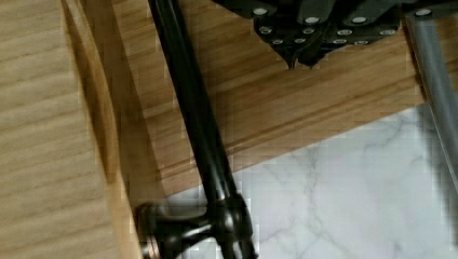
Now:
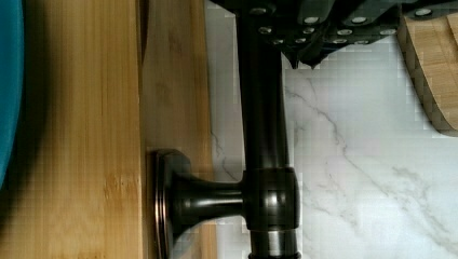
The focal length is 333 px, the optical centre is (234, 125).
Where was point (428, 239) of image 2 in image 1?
out of view
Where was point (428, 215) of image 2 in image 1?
out of view
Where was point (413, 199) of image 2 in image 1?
out of view
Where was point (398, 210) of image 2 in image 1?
out of view
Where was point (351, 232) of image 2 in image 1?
out of view
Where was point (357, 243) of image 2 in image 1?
out of view
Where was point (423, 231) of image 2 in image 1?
out of view
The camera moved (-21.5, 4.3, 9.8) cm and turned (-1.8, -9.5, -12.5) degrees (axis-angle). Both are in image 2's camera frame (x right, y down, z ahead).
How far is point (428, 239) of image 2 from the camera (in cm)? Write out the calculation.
Same point in image 1: out of view, so can't triangulate
Estimated depth ≈ 21.7 cm
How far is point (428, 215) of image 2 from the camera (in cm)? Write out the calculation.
Same point in image 1: out of view, so can't triangulate
Estimated depth ≈ 21.9 cm
